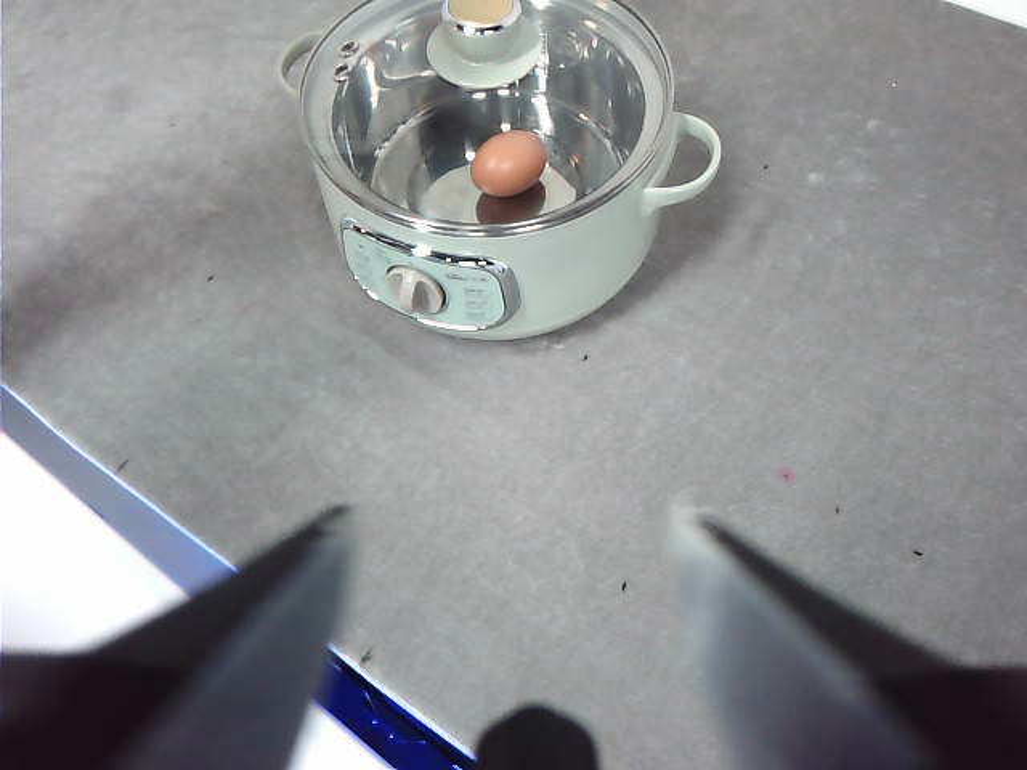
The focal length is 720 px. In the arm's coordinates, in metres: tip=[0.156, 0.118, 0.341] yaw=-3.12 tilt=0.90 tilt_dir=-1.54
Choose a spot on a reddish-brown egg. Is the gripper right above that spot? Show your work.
Reddish-brown egg: at (509, 162)
Spot straight below the gripper: (522, 713)
Offset right in the image ≈ -0.013 m
Offset up in the image ≈ 0.343 m
Image right, in the arm's axes = (cos(yaw), sin(yaw)) = (cos(-3.12), sin(-3.12)) = (-1.000, -0.022)
Image up, in the arm's axes = (-sin(yaw), cos(yaw)) = (0.022, -1.000)
Move = offset right * image right + offset up * image up = -0.013 * (-1.000, -0.022) + 0.343 * (0.022, -1.000) = (0.021, -0.343) m
Goal = tip + move = (0.156, 0.118) + (0.021, -0.343) = (0.177, -0.225) m
Distance to move = sqrt(0.021^2 + (-0.343)^2) = 0.344 m
Lined up (within 0.02 m)? 0.344 >= 0.02, so no
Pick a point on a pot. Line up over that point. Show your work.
Pot: at (530, 273)
Spot straight below the gripper: (522, 713)
Offset right in the image ≈ 0.002 m
Offset up in the image ≈ 0.237 m
Image right, in the arm's axes = (cos(yaw), sin(yaw)) = (cos(-3.12), sin(-3.12)) = (-1.000, -0.022)
Image up, in the arm's axes = (-sin(yaw), cos(yaw)) = (0.022, -1.000)
Move = offset right * image right + offset up * image up = 0.002 * (-1.000, -0.022) + 0.237 * (0.022, -1.000) = (0.003, -0.237) m
Goal = tip + move = (0.156, 0.118) + (0.003, -0.237) = (0.159, -0.119) m
Distance to move = sqrt(0.003^2 + (-0.237)^2) = 0.237 m
Lined up already (within 0.02 m)? 0.237 >= 0.02, so no
